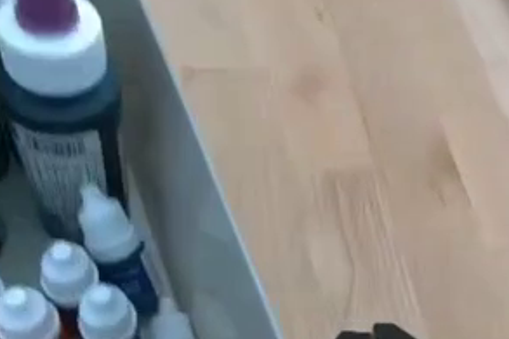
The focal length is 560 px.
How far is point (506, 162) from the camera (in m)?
0.32
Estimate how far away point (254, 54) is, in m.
0.31
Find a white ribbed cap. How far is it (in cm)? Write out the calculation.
Location: (68, 272)
Edges: (47, 296), (82, 251)
Span in pixels = √((82 − 47)² + (296 − 251)²) = 57 px
Real span ≈ 1.9 cm
Distance = focal length × real span / span in pixels = 560 × 1.9 / 57 = 18.7 cm
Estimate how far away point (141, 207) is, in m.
0.23
